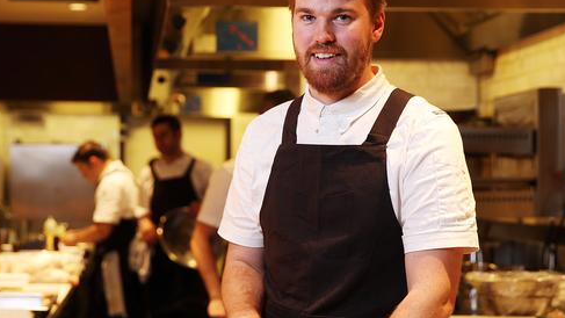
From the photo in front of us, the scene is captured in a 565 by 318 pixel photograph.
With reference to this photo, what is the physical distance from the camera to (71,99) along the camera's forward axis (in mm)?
9487

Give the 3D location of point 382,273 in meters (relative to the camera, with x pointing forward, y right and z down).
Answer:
(2.34, 0.21, 0.24)

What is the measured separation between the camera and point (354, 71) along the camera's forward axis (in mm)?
2356

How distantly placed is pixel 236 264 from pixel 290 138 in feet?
1.07

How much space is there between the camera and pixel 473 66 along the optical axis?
6.30 m

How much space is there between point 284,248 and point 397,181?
30cm

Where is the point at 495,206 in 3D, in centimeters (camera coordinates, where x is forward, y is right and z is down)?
(538, 104, 23)

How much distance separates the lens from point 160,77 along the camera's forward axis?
6.36 metres

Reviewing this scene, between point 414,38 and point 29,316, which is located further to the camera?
point 414,38

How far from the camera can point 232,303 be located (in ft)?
8.16

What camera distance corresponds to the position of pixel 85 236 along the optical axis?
24.6 ft

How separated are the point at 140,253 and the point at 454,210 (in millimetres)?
5428

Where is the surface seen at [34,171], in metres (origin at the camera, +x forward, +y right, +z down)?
(10.25, -2.33, 0.11)

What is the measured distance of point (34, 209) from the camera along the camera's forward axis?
10167 millimetres

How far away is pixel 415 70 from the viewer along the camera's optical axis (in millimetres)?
6026

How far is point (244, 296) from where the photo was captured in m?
2.50

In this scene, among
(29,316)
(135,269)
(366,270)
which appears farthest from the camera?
(135,269)

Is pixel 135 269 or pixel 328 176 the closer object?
pixel 328 176

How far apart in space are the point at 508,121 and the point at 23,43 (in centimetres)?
496

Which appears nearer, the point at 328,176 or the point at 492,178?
the point at 328,176

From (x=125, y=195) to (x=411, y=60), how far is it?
2.59 metres

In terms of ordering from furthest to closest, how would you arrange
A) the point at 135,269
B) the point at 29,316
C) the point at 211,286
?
the point at 135,269, the point at 211,286, the point at 29,316

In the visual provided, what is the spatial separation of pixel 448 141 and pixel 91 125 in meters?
8.45
